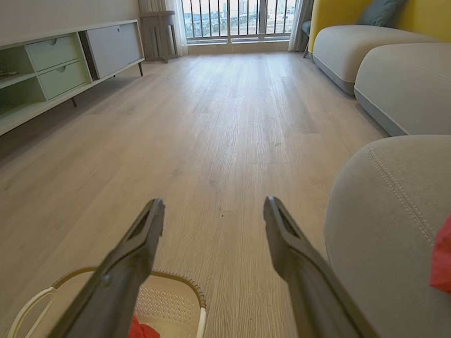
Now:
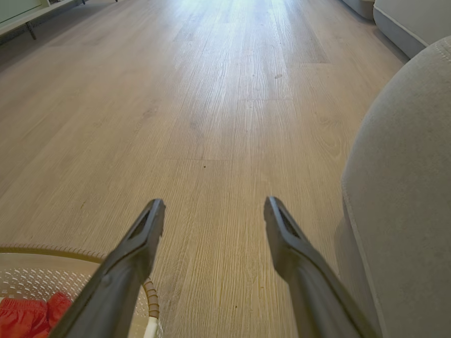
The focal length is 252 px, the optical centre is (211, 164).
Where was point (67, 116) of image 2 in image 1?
[110, 173]
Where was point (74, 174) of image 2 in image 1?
[121, 220]
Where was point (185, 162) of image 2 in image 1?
[207, 212]
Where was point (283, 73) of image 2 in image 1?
[282, 142]
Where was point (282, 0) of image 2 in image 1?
[280, 77]
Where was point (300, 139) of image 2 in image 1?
[296, 195]
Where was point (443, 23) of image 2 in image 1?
[403, 107]
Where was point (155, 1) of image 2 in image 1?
[174, 77]
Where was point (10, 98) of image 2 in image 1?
[61, 157]
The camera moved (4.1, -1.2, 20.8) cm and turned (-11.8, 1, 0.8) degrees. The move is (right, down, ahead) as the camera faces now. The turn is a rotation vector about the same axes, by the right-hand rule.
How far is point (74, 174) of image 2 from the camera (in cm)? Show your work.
In image 1: (121, 220)
Lens distortion: small
Without the rotation = (121, 220) rotated by (11.8, -1, -0.8) degrees = (119, 169)
Parallax in x = 119 - 74 = 45 px
Pixels from centre = 119 - 211 = -92 px
Depth = (focal length * move right - pixels from centre * move ahead) / parallax = (252 * 4.1 - (-92) * 20.8) / 45 = (1033.2 - (-1913.6)) / 45 = 2946.8 / 45 = 65.5 cm
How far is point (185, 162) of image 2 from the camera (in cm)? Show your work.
In image 1: (207, 212)
Lens distortion: small
Without the rotation = (207, 212) rotated by (11.8, -1, -0.8) degrees = (203, 160)
Parallax in x = 203 - 185 = 18 px
Pixels from centre = 203 - 211 = -8 px
Depth = (focal length * move right - pixels from centre * move ahead) / parallax = (252 * 4.1 - (-8) * 20.8) / 18 = (1033.2 - (-166.4)) / 18 = 1199.6 / 18 = 66.6 cm
